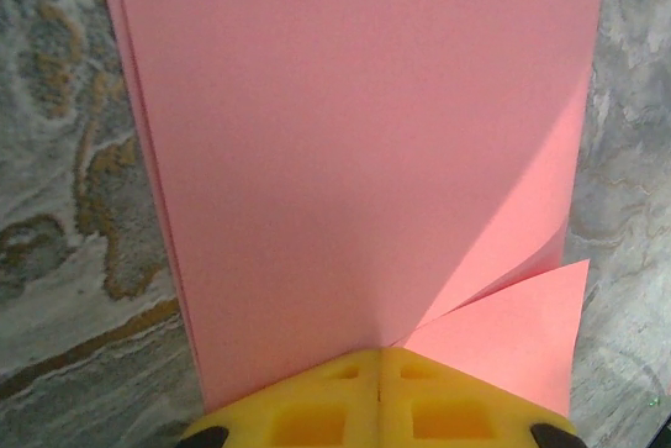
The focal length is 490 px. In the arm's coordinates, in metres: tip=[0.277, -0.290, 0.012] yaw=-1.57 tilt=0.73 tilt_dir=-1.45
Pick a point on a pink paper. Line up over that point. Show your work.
Pink paper: at (511, 340)
Going straight down, the gripper lands at: (371, 373)
Offset right in the picture ≈ 0.050 m
Offset up in the picture ≈ -0.017 m, ignoring height (the point only appears above the landing spot because of the viewpoint)
Picture right, in the arm's axes = (cos(yaw), sin(yaw)) = (cos(-1.57), sin(-1.57)) = (0.001, -1.000)
Picture up, in the arm's axes = (-sin(yaw), cos(yaw)) = (1.000, 0.001)
Move = offset right × picture right + offset up × picture up = 0.050 × (0.001, -1.000) + (-0.017) × (1.000, 0.001) = (-0.017, -0.050) m
Target = tip + move = (0.277, -0.290) + (-0.017, -0.050) = (0.260, -0.340) m
Distance to move = √((-0.017)² + (-0.050)²) = 0.053 m
Lined up to begin with (within 0.02 m)? 0.053 ≥ 0.02, so no
